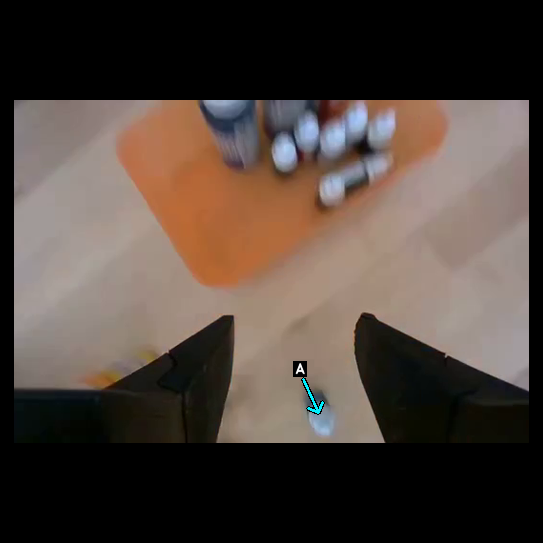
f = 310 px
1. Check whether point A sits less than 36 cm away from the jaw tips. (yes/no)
Yes
